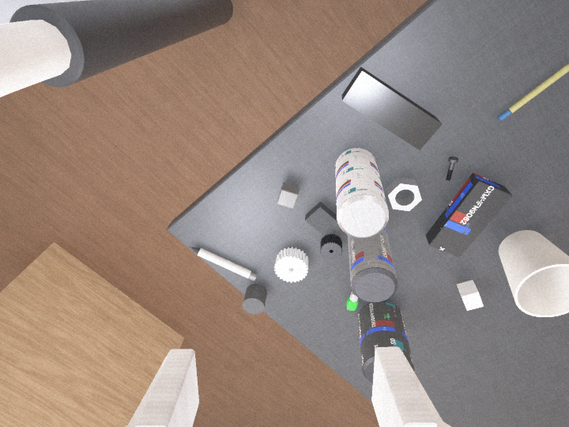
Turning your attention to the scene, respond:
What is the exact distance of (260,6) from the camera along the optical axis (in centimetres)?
111.5

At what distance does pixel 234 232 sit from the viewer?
1.894ft

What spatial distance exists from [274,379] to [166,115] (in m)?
1.479

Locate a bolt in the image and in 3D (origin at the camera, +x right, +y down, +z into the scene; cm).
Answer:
(451, 166), at (21.2, -6.0, 47.8)

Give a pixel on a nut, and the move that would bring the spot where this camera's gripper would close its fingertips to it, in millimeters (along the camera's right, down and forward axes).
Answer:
[406, 201], offset (165, -75, 372)

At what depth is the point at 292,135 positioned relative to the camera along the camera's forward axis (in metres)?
0.487

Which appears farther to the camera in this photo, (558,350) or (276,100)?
(276,100)

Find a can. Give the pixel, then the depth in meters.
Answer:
(359, 194), 0.376 meters

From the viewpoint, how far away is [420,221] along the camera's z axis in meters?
0.534

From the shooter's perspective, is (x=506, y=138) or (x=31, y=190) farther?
(x=31, y=190)

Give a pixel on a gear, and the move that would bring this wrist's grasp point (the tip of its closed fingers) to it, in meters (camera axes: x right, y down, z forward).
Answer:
[331, 247], offset (0.068, -0.010, 0.410)

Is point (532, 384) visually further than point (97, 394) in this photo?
No

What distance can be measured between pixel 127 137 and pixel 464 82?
4.052 ft

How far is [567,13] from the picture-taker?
1.275ft

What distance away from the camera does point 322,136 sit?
1.587 feet

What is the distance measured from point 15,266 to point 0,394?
736 mm

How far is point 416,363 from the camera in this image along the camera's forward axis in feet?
2.263

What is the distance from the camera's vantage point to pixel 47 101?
134.0 centimetres

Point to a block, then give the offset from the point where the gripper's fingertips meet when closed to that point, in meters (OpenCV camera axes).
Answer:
(390, 109), offset (0.122, -0.178, 0.296)

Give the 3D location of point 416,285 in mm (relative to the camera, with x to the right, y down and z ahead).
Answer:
(208, 113, 595)

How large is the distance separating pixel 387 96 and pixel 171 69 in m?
1.006

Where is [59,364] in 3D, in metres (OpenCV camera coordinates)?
(-0.852, 0.570, 1.425)
